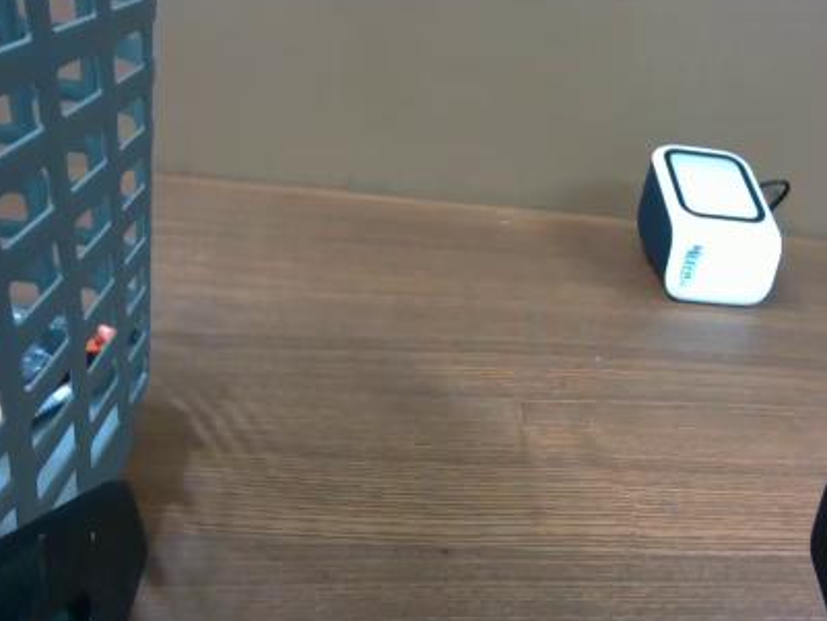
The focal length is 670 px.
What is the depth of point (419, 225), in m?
0.57
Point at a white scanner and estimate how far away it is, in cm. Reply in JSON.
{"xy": [712, 240], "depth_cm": 49.9}
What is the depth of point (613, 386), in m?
0.42
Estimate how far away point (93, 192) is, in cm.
21.6
